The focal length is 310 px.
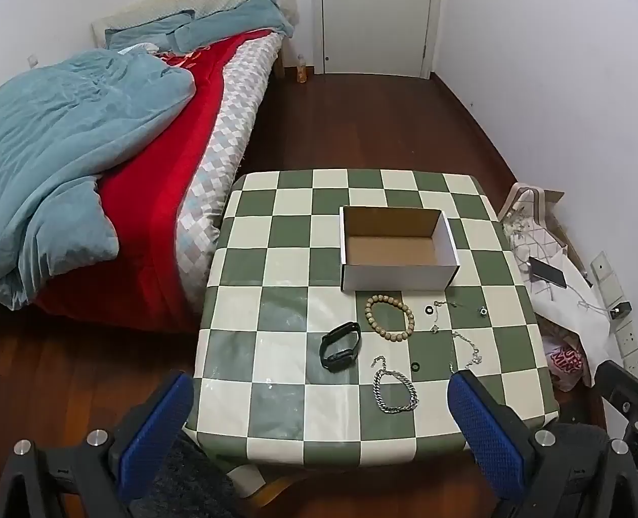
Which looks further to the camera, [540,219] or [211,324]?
[540,219]

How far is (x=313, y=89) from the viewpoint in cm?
192.0

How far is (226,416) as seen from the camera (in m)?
0.36

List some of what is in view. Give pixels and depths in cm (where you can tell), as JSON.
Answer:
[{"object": "wooden bead bracelet", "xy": [390, 317]}, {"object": "bed", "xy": [114, 166], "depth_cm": 60.9}, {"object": "black fitness band", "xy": [340, 346]}, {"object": "thin necklace", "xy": [436, 304]}, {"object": "empty white cardboard box", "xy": [397, 247], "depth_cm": 53.0}, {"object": "closed door", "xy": [377, 4]}]

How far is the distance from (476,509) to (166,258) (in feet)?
3.20

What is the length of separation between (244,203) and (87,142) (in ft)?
1.40

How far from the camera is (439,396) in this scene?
0.38m

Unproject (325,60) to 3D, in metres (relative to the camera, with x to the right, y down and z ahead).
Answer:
(0.050, -1.526, 2.028)

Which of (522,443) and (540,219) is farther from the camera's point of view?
(540,219)

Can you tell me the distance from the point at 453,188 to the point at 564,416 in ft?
2.63

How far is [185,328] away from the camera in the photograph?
670 millimetres

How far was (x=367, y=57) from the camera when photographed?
2.00 meters

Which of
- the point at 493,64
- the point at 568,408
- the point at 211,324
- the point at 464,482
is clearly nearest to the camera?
the point at 211,324

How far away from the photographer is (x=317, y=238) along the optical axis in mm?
547

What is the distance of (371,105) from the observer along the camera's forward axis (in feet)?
5.77

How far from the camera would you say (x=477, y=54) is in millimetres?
1346

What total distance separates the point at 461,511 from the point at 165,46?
262.2 cm

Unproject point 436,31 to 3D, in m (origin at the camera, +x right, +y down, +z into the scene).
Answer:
(0.874, -1.737, 1.756)
